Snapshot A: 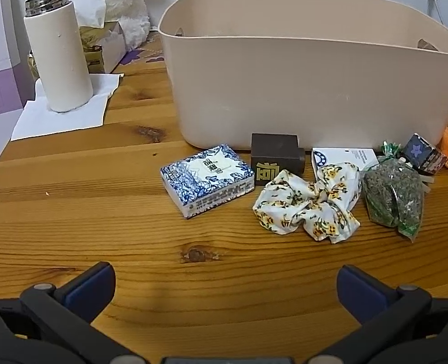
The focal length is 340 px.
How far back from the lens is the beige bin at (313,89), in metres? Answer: Roughly 0.264 meters
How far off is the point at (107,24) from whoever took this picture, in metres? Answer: Roughly 0.474 meters
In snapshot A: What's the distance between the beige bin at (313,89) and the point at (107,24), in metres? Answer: Roughly 0.372 meters
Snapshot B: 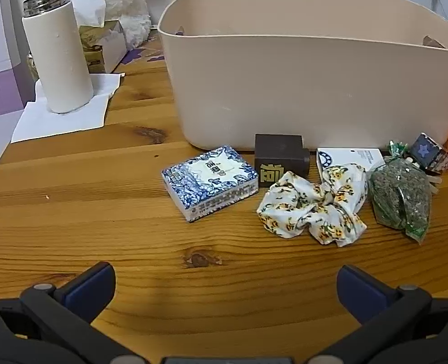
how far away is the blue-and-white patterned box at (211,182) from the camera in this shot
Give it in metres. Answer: Roughly 0.261 meters
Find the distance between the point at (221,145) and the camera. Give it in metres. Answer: Roughly 0.310 meters
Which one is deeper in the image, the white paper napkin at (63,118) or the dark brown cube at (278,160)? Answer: The white paper napkin
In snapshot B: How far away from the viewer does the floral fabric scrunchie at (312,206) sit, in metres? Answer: Roughly 0.233 meters
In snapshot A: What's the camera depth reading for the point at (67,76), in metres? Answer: Roughly 0.375 meters
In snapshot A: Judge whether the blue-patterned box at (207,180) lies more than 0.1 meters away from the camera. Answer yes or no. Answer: Yes
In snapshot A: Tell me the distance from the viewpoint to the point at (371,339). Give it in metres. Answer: Roughly 0.067 meters
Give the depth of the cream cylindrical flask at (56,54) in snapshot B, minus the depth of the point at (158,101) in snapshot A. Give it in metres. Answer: -0.059 meters
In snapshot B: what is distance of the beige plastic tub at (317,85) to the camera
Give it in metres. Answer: Roughly 0.254 meters
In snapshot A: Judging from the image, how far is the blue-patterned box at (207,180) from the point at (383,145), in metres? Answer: Roughly 0.166 meters
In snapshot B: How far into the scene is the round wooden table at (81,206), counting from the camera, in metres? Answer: Roughly 0.281 meters
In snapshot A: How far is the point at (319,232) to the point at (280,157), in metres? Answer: Roughly 0.070 meters
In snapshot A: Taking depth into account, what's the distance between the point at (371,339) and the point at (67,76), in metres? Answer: Roughly 0.417 meters
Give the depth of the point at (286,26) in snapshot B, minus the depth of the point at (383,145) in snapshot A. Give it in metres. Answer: 0.113 meters
